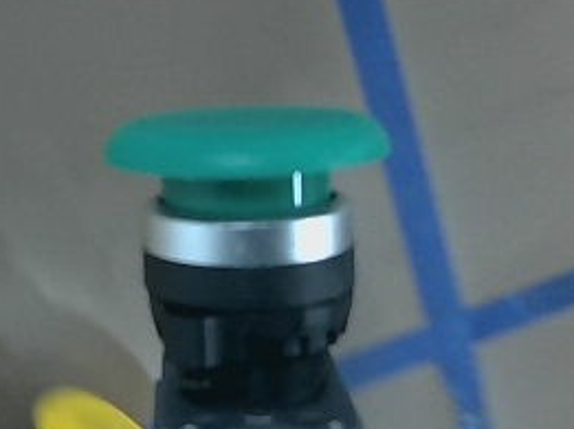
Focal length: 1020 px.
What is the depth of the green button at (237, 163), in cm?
13.6
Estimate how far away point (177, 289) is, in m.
0.133
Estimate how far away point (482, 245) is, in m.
0.242
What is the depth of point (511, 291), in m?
0.247
